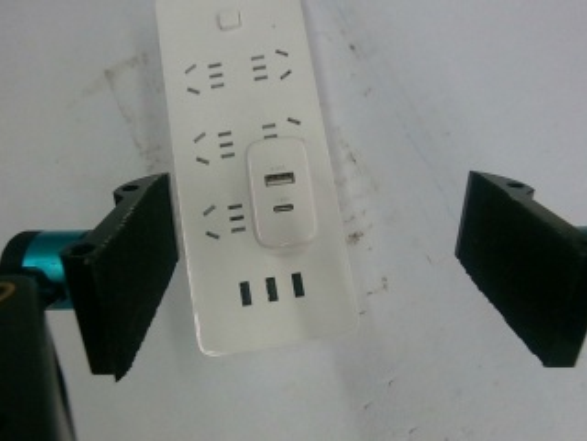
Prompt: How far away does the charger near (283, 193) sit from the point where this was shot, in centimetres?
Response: Roughly 21.8 centimetres from the viewpoint.

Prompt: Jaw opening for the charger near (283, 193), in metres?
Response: 0.035 metres

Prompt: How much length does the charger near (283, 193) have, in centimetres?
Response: I make the charger near (283, 193) about 5.9 centimetres.

